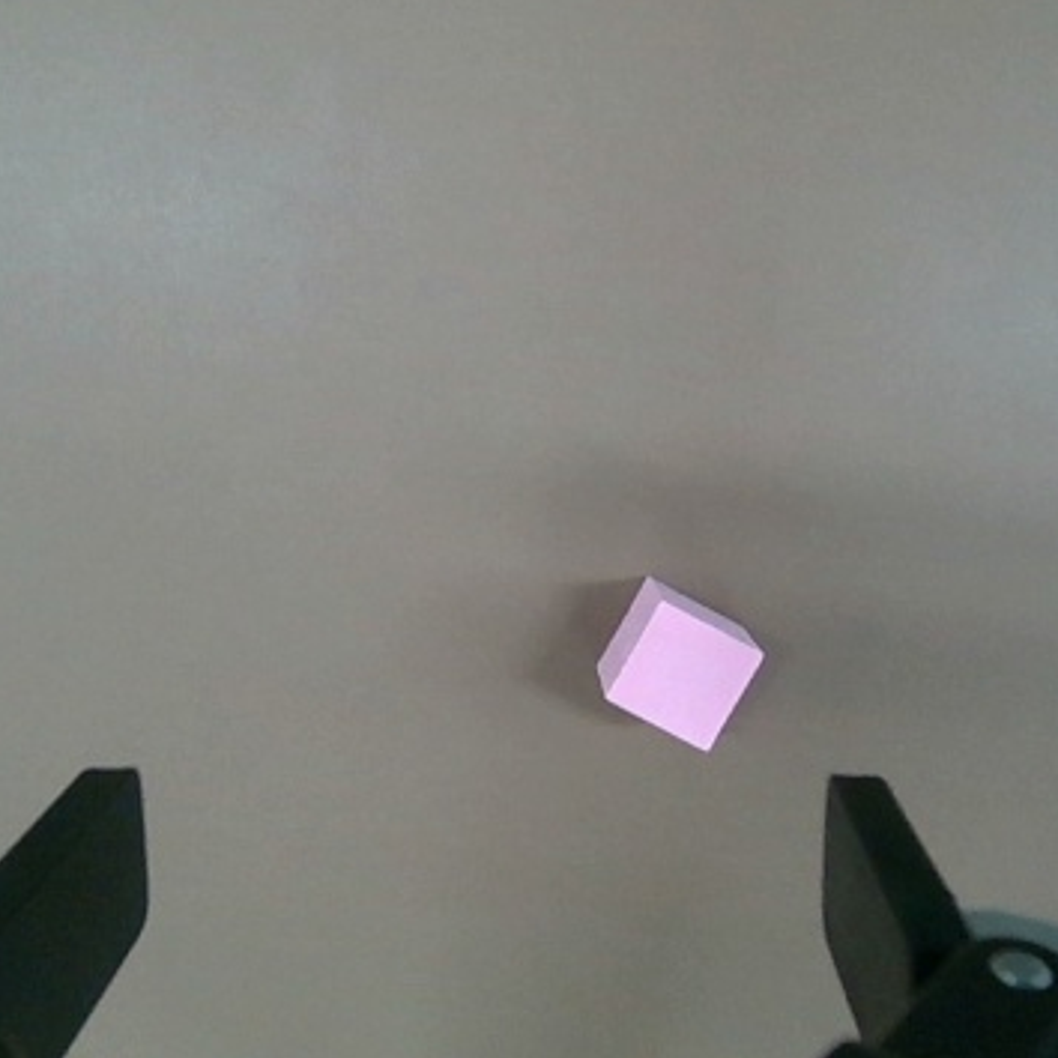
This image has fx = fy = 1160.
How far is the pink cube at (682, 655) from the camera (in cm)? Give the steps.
True size ~ 6.6 cm
Edge pixels: (647, 722), (707, 611)
Size in the image = sqrt((707 - 647)**2 + (722 - 611)**2) = 126 px
Depth = focal length * true size / size in the image = 1160 * 6.6 / 126 = 60.8 cm
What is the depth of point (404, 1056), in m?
0.67
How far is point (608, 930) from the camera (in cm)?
67.4
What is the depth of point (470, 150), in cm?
63.7
